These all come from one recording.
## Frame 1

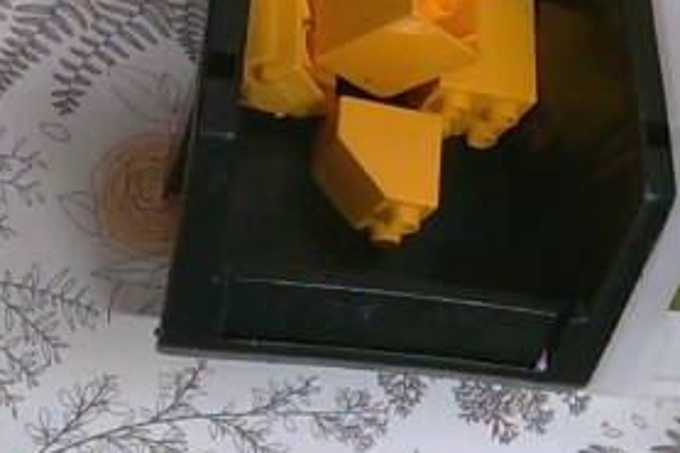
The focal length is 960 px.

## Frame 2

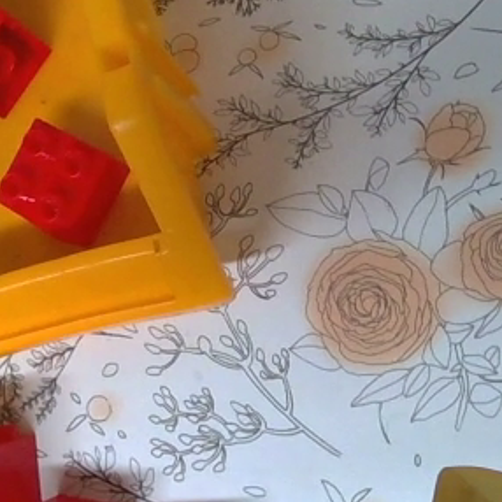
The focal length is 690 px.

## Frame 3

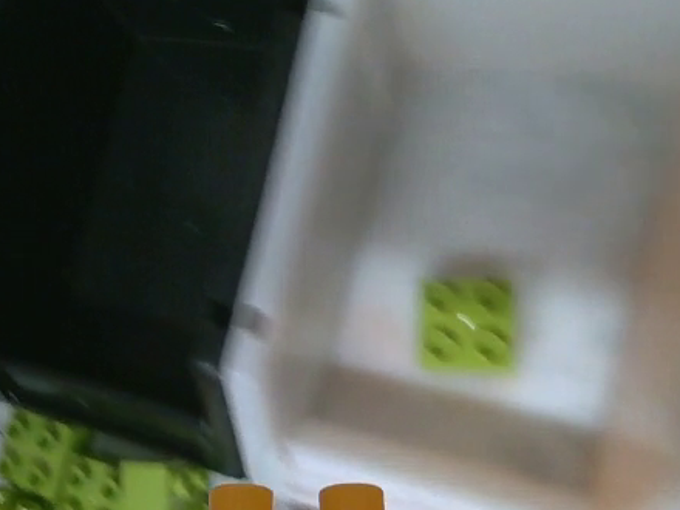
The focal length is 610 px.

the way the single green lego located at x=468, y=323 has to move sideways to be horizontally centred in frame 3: left.
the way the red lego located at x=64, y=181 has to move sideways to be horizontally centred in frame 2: right.
